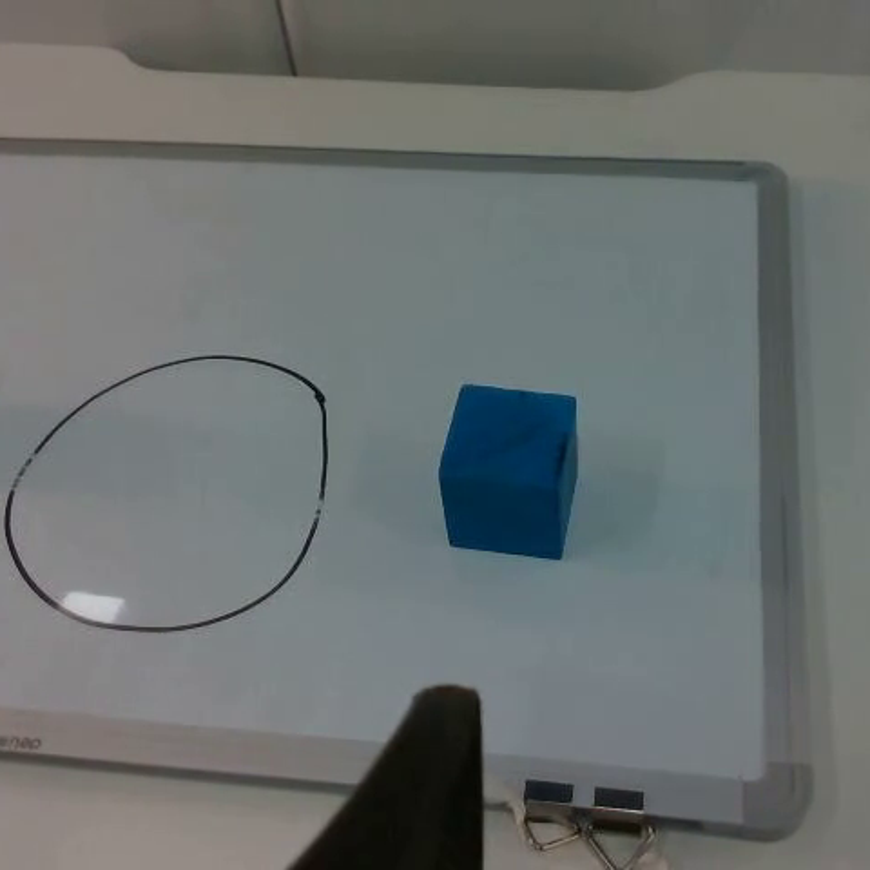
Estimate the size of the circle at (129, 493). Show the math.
Actual span ≈ 14.5 cm
Edge pixels: (8, 493), (325, 493)
Apparent span = 325 − 8 = 317 px
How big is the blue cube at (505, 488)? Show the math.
Actual span ≈ 6.9 cm
Edge pixels: (498, 552), (517, 390)
Apparent span = √((517 − 498)² + (552 − 390)²) = 163 px
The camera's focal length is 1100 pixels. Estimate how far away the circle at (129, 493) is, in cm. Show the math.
Depth = focal length × actual span / apparent span = 1100 × 14.5 / 317 = 50.3 cm
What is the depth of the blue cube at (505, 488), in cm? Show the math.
Depth = focal length × actual span / apparent span = 1100 × 6.9 / 163 = 46.6 cm
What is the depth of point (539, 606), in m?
0.452
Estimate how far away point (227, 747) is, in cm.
42.0
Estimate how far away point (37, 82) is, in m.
0.743
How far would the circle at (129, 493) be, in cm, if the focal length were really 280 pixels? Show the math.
Depth = focal length × actual span / apparent span = 280 × 14.5 / 317 = 12.8 cm
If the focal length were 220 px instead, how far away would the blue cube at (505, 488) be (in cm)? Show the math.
Depth = focal length × actual span / apparent span = 220 × 6.9 / 163 = 9.3 cm
